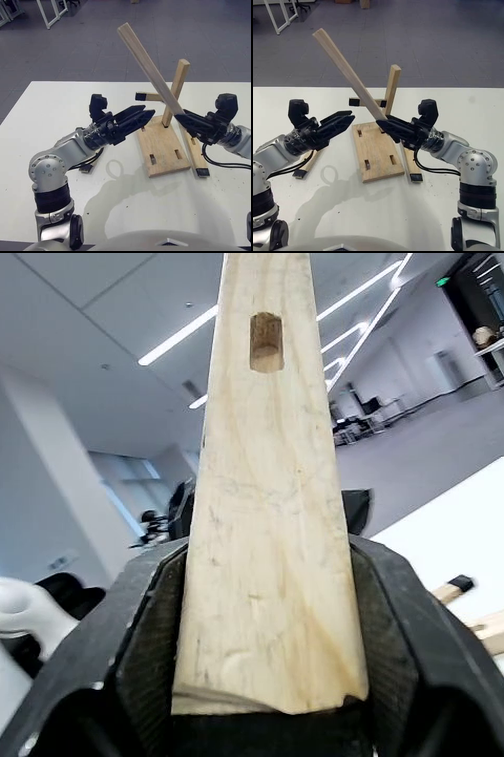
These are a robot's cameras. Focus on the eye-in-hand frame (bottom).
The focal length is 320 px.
What's the distance to the leg @ (269, 515) from the camera position? Use centimetres. Just the number. -> 7.8
Quick one: depth of point (148, 615)? Use centimetres. Just the number. -> 6.2
Looking at this photo, what's the depth of point (192, 528)? Use centimetres. Just the number. -> 8.0
What's the depth of point (433, 606) in this frame? Use centimetres. Just the number. -> 5.8
I want to know how far point (241, 695) is from the camera. Use centimetres. Just the number. -> 6.1
How far away does point (279, 431) sit from the point where this was shot? Use centimetres. Just the number. -> 9.0
